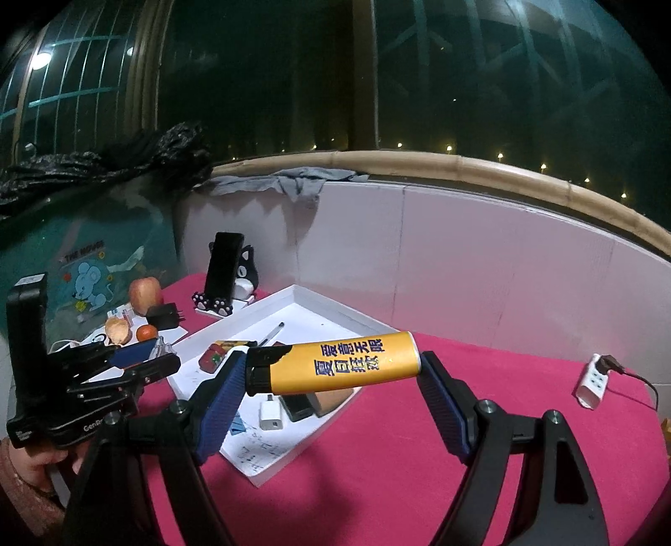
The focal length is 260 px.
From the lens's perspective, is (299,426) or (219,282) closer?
(299,426)

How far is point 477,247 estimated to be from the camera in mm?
349

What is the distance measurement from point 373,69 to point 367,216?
317 mm

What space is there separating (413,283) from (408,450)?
26.4cm

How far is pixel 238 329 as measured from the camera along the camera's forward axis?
1.436 ft

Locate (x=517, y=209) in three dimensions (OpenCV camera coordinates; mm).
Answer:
(272, -109, 298)

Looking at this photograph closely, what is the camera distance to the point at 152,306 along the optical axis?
0.435 meters

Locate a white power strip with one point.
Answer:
[591,380]

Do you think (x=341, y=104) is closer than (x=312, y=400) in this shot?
No

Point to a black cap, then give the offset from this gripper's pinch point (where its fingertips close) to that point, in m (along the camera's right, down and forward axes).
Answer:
(259,371), offset (-0.031, 0.000, -0.029)

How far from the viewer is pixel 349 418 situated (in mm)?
294

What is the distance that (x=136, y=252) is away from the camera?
0.476m

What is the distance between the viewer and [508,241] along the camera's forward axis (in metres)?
0.322

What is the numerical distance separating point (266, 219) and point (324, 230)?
131mm

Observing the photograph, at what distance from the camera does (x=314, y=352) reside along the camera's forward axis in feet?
0.355

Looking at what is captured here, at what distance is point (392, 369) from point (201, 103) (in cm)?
97.5

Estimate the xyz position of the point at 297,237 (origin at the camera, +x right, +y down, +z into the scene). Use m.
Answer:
(-0.066, -0.088, 0.481)

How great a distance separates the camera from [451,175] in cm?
35.3

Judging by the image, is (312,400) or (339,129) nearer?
(312,400)
